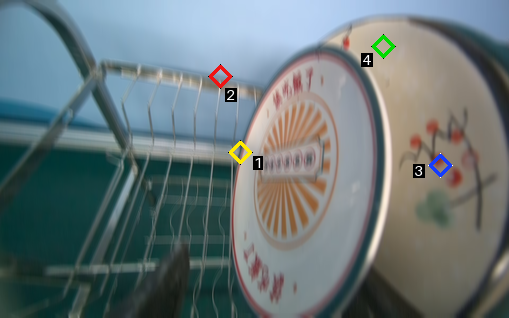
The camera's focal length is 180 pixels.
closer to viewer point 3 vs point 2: point 3
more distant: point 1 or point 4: point 1
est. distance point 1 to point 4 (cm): 17.4
